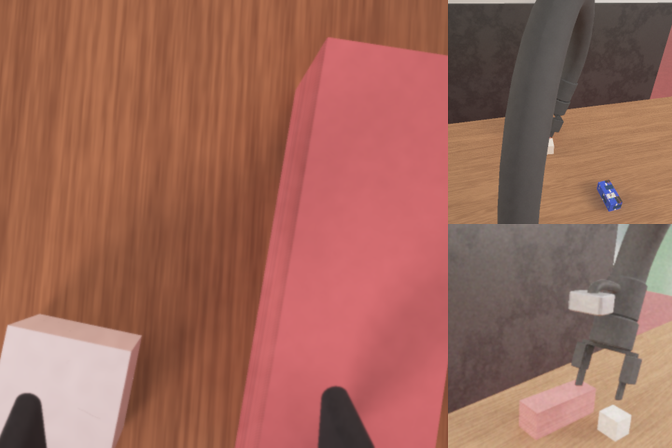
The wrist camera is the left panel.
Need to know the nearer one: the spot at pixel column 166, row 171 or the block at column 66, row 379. block at column 66, row 379
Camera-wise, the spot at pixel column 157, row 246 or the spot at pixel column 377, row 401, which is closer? spot at pixel column 377, row 401
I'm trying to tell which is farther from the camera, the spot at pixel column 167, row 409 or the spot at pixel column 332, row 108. spot at pixel column 167, row 409
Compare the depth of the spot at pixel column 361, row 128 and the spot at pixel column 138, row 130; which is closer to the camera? spot at pixel column 361, row 128
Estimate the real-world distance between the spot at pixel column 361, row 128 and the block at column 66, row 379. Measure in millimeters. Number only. 98
